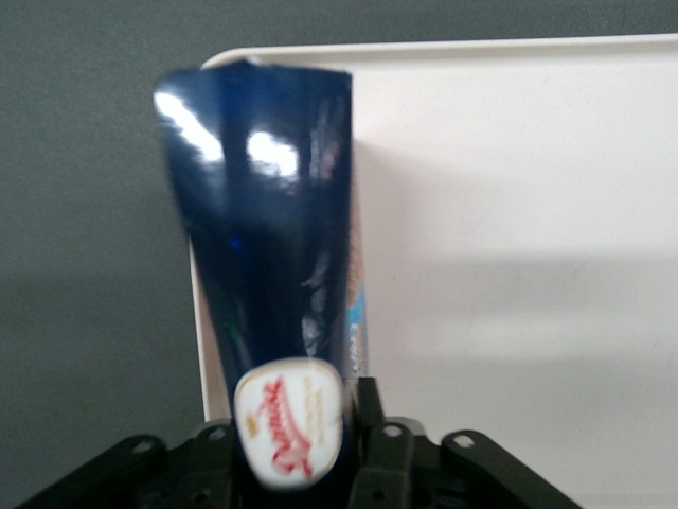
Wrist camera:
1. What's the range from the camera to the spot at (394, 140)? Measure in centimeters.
22.2
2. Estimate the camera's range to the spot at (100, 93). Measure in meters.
0.234
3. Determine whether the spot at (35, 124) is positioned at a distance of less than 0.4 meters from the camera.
yep
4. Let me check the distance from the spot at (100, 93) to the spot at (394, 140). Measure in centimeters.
17.1
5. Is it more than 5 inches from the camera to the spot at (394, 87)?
yep
